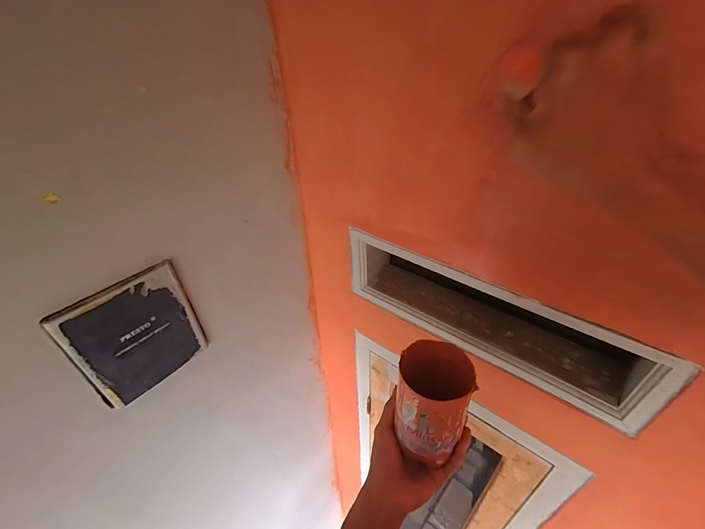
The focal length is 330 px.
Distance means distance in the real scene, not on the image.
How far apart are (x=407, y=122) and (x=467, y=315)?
1.123 feet

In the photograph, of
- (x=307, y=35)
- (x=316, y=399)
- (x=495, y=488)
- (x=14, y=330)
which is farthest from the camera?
(x=316, y=399)

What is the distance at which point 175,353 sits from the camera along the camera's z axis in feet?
1.70

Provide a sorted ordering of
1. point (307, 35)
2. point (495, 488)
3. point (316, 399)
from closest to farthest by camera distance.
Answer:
point (307, 35) < point (495, 488) < point (316, 399)

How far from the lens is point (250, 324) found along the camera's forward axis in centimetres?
63.3

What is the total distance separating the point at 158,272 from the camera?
0.45 m

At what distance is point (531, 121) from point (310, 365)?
2.578 feet

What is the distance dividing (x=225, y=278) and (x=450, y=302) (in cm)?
39.8

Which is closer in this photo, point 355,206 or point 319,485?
point 355,206

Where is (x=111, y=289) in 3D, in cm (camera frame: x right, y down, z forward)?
(-29.9, 3.2, 41.0)

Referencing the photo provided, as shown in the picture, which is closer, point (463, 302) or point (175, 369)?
point (175, 369)

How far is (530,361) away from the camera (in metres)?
0.52

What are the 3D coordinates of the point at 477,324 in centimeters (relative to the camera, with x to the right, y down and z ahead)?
(21.6, 10.4, 57.0)

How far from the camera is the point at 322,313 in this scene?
3.912 ft

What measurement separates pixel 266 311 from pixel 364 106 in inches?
16.42

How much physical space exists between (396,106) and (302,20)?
16.8 centimetres

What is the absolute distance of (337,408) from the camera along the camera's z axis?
4.240 feet

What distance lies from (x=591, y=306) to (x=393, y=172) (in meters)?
0.30

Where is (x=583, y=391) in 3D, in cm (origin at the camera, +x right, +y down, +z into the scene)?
(32.9, 18.1, 47.0)

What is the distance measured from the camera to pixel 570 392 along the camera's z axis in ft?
1.57

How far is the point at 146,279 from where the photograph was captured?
438 millimetres

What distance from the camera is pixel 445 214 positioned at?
1.478 ft

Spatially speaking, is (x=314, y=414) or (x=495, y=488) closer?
(x=495, y=488)
